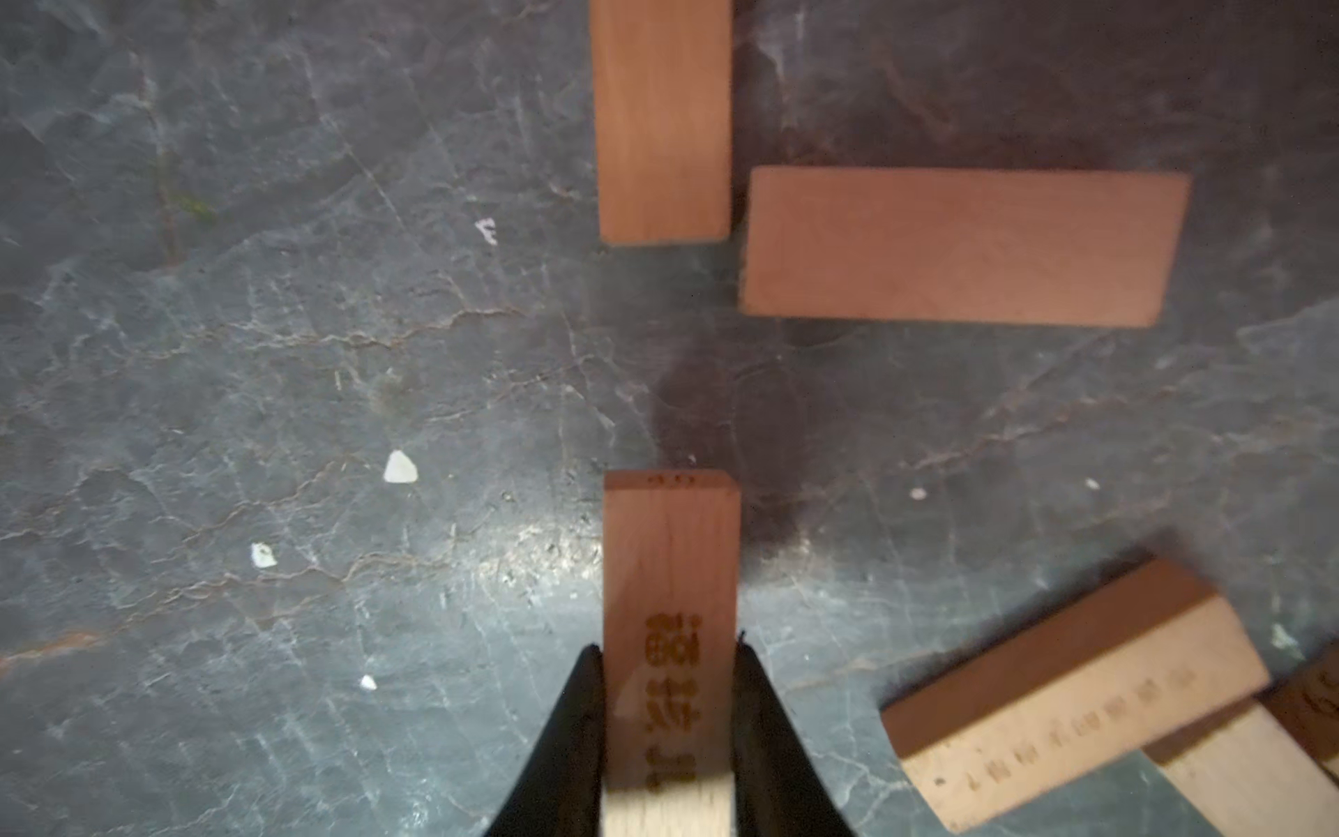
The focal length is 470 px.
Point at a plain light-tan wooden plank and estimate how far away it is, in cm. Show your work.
Pixel: (1048, 248)
Endpoints: (748, 238), (1174, 250)
Size in pixels = √((1174 - 748)² + (250 - 238)²) = 426 px
Real size ≈ 7.6 cm
Depth = focal length · real size / size in pixels = 470 · 7.6 / 426 = 8.4 cm
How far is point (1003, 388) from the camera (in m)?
0.10
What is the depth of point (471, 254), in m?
0.11
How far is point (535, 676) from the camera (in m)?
0.13
